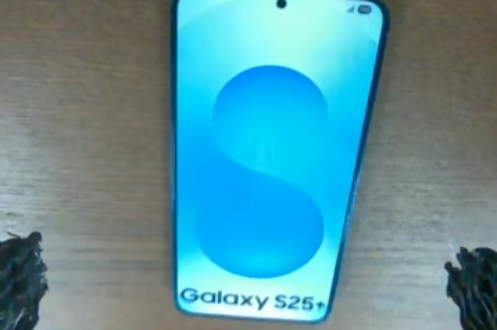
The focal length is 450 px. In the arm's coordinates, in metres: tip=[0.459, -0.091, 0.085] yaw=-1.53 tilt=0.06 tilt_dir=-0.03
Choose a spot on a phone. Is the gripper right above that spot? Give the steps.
Phone: at (276, 57)
Going straight down, the gripper lands at: (254, 111)
Gap right in the image ≈ 0.008 m
Gap up in the image ≈ 0.022 m
Image right, in the arm's axes = (cos(yaw), sin(yaw)) = (cos(-1.53), sin(-1.53)) = (0.041, -0.999)
Image up, in the arm's axes = (-sin(yaw), cos(yaw)) = (0.999, 0.041)
Move = gap right × image right + gap up × image up = 0.008 × (0.041, -0.999) + 0.022 × (0.999, 0.041) = (0.022, -0.007) m
Target = tip + move = (0.459, -0.091) + (0.022, -0.007) = (0.481, -0.098) m
Length of the move = √(0.022² + (-0.007)²) = 0.023 m
Lined up (within 0.02 m)? 0.023 ≥ 0.02, so no
